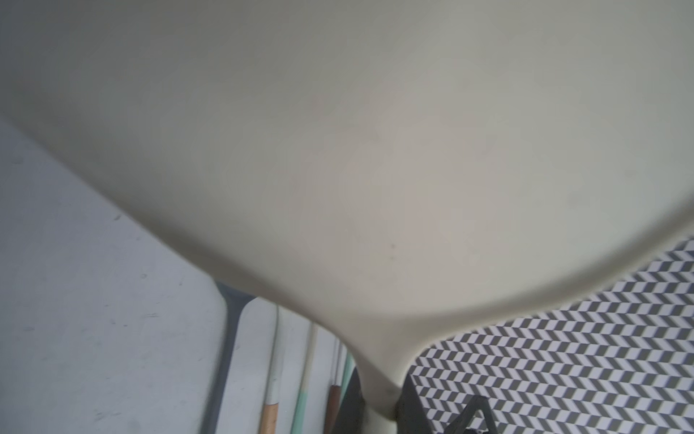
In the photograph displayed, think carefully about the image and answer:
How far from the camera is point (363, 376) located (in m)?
0.081

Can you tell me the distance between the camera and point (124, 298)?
0.198 metres

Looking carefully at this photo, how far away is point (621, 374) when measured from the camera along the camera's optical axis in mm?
537

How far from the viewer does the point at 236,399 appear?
0.291 meters

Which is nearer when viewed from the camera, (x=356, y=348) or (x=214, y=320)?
(x=356, y=348)

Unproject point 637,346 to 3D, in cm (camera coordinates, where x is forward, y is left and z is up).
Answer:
(54.3, -61.4, -24.3)

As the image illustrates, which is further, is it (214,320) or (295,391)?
(295,391)

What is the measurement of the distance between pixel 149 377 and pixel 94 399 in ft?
0.113

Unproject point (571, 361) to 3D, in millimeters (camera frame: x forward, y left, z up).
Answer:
(575, -490, -292)

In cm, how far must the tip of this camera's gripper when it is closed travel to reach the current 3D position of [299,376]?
38.2

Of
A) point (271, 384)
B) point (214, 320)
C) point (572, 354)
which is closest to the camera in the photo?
point (214, 320)

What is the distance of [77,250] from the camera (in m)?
0.175

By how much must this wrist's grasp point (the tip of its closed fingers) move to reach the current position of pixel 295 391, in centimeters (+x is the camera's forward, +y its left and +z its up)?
(30.4, 11.5, -19.9)

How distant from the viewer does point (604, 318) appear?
0.582 m

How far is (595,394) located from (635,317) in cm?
19.6

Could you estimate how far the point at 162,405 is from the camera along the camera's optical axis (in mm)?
219

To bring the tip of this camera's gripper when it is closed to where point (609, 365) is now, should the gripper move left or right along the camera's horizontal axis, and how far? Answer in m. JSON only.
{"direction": "right", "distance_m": 0.557}

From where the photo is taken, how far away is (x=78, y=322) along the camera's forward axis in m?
0.173

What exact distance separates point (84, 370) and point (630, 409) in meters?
0.882

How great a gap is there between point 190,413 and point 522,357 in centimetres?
69.6

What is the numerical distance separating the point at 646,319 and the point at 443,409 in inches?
20.28

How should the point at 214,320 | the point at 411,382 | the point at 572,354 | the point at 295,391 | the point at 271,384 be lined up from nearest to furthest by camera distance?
1. the point at 411,382
2. the point at 214,320
3. the point at 271,384
4. the point at 295,391
5. the point at 572,354

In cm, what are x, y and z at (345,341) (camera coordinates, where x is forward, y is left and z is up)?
(9.2, 0.7, -4.0)

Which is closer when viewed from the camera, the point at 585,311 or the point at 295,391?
the point at 295,391

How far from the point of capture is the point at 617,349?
554 millimetres

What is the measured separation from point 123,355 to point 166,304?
0.044m
